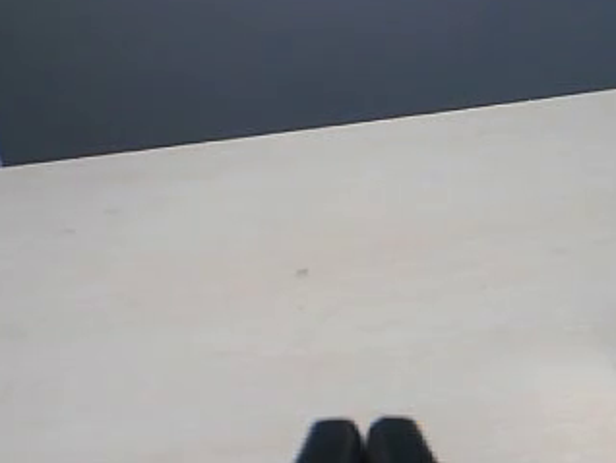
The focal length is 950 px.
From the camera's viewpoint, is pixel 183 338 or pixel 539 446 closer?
pixel 539 446

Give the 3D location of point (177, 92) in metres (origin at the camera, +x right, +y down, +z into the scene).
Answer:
(-0.137, -0.147, 1.015)

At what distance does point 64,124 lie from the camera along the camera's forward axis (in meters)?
1.031

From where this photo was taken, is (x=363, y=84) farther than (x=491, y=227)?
Yes

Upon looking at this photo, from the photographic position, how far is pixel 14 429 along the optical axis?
461 mm

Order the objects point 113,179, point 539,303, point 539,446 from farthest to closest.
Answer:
point 113,179 → point 539,303 → point 539,446

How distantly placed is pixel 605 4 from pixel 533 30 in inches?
2.99

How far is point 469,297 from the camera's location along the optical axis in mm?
502

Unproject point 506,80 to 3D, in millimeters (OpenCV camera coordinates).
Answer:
(213, -162, 1014)

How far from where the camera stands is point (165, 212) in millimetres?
637

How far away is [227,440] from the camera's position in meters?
0.430

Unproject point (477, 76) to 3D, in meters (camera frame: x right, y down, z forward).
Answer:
(0.181, -0.165, 1.011)

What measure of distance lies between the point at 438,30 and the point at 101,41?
34.6 cm

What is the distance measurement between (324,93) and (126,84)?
0.681ft

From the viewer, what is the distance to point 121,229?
0.623 m

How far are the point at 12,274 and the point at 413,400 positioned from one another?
28.2 centimetres

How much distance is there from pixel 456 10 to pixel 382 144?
345 mm

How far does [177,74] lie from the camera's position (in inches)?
39.63

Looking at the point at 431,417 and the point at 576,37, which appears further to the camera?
the point at 576,37

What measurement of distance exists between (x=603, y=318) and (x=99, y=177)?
1.260ft

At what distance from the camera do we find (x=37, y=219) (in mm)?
653

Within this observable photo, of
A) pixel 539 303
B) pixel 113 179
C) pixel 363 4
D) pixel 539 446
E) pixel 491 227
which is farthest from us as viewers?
pixel 363 4

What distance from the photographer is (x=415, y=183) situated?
2.053 ft
